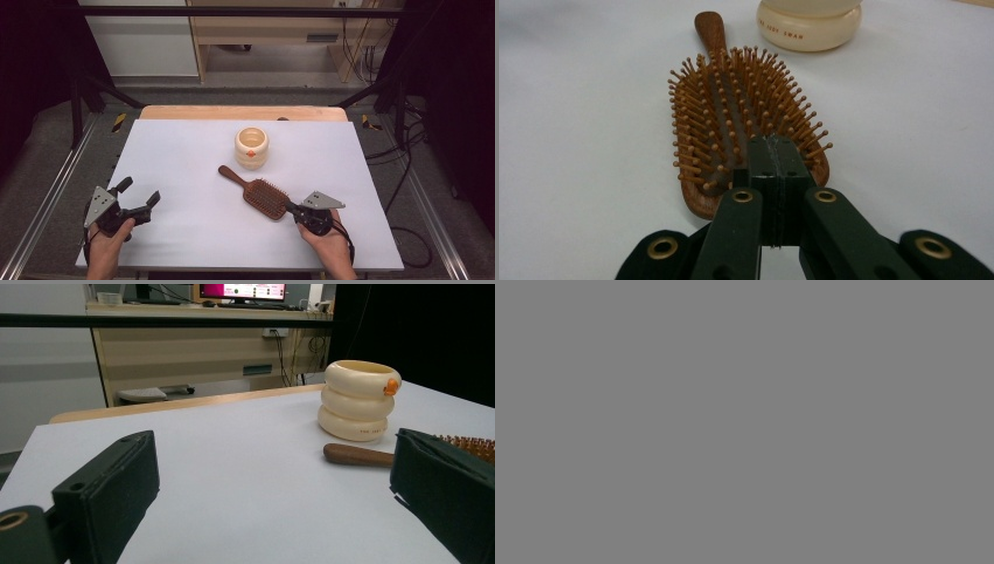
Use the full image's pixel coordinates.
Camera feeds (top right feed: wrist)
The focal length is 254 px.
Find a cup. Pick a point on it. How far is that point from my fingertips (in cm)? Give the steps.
Where the fingertips would meet: pixel (766, 159), depth ≈ 11.2 cm
Cup: pixel (808, 22), depth ≈ 22.1 cm
Ahead = object depth - fingertip depth = 22.1 - 11.2 = 10.9 cm
Right of the fingertips ≈ 4.7 cm
Down from the fingertips ≈ -11.2 cm
Straight-line distance = √(ahead² + right² + down²) = √(10.9² + 4.7² + (-11.2)²) = 16.3 cm
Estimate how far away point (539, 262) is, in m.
0.128
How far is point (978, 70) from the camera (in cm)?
21.6
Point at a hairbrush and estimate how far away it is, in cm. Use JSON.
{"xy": [744, 110], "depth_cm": 16.6}
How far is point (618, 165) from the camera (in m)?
0.167
